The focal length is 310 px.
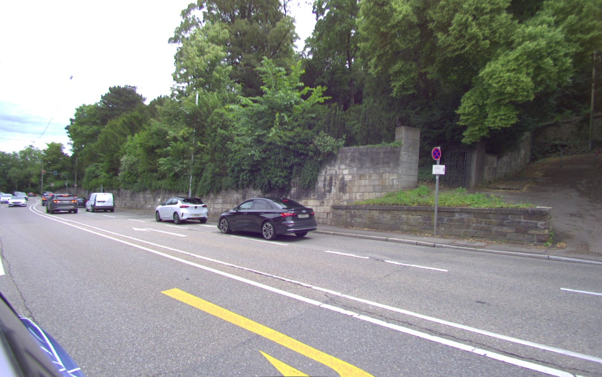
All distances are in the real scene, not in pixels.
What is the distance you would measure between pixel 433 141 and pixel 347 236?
30.4 feet

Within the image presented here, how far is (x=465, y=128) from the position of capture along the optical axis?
15.7m

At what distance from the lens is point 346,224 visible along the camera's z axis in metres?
13.5

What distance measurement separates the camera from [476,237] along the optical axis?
9881mm

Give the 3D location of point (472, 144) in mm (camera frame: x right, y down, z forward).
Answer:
(8740, -2079, 15472)

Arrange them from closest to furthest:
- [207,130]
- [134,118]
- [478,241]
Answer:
[478,241] < [207,130] < [134,118]

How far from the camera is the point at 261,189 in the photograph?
17631 millimetres

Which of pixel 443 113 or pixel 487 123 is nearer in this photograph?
pixel 487 123

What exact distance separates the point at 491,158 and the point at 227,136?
14.9m

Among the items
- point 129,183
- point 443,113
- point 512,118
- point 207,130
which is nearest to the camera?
point 512,118

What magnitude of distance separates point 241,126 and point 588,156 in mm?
22134

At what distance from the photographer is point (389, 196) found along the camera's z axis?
42.9ft

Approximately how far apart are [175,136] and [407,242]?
2035cm

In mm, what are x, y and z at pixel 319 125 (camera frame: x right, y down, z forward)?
(1137, -2875, 15047)

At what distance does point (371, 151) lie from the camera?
13452 mm

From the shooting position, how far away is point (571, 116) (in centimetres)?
2571

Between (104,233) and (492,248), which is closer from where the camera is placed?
(492,248)

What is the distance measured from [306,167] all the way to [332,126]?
2.20 metres

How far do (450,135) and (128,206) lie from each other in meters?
32.4

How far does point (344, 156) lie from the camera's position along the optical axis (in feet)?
45.4

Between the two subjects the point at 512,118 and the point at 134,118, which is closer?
the point at 512,118

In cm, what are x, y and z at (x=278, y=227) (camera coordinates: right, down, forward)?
(-57, 125, 1009)

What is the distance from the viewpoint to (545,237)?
8.69 metres
